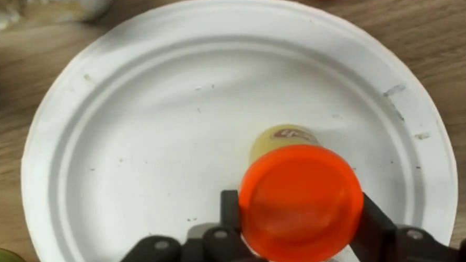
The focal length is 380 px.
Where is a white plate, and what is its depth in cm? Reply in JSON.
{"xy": [150, 118], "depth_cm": 19.3}
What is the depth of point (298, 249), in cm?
15.3
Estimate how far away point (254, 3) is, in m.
0.155
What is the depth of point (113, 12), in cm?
17.9
